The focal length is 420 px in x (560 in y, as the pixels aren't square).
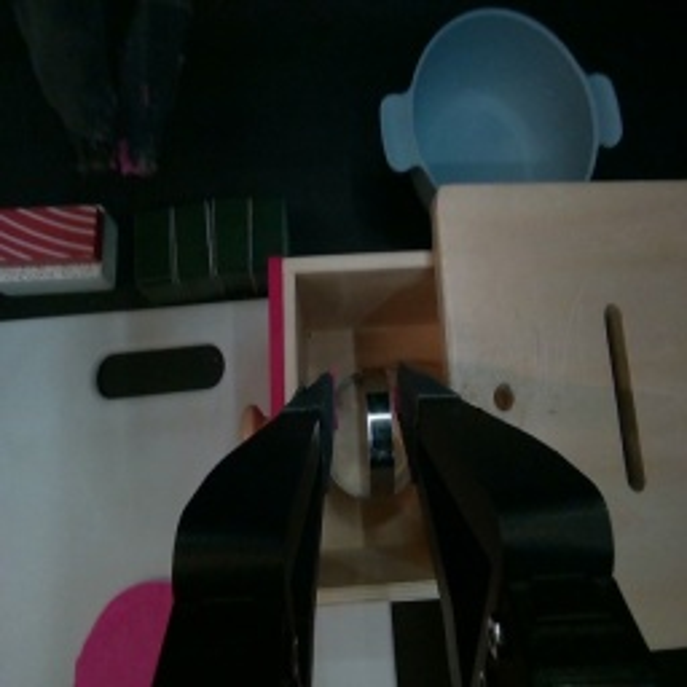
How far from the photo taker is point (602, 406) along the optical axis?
0.178 meters

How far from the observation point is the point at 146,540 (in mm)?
262

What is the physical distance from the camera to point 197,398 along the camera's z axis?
27.9 cm

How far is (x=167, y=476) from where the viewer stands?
0.269 metres

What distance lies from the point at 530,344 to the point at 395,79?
0.218m

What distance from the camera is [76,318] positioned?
0.282m

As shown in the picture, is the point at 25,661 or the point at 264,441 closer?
the point at 264,441

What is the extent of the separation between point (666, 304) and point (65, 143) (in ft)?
1.240

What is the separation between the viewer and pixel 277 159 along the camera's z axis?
1.016 ft

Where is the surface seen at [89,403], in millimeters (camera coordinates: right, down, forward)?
(-166, 30, 274)

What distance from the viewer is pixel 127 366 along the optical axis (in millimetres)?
279

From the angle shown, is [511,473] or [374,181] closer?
[511,473]

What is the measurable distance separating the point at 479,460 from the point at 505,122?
0.296 meters

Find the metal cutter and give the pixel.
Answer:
(379, 436)

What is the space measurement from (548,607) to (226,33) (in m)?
0.356

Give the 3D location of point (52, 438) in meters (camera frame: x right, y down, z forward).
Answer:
(-0.188, 0.046, 0.269)

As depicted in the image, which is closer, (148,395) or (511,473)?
(511,473)

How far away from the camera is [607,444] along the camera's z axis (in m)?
0.175
